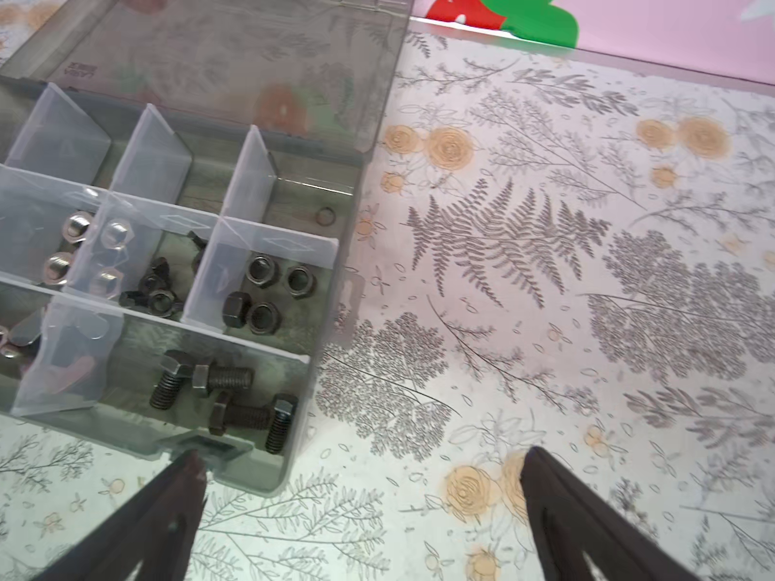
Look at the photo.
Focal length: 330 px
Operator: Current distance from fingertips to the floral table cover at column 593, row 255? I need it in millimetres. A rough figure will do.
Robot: The floral table cover at column 593, row 255 is located 244 millimeters from the end effector's fingertips.
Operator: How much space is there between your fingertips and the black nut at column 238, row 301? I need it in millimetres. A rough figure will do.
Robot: Distance from the claw tips to the black nut at column 238, row 301 is estimated at 154 millimeters.
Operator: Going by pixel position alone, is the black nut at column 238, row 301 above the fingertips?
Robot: Yes.
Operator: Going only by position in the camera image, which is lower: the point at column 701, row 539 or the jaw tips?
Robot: In the camera image, the point at column 701, row 539 appears lower than the jaw tips.
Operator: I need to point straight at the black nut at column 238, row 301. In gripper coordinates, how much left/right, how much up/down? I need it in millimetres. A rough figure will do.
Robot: The sideways and vertical offset from the gripper's axis to the black nut at column 238, row 301 is 81 millimeters left and 22 millimeters down.
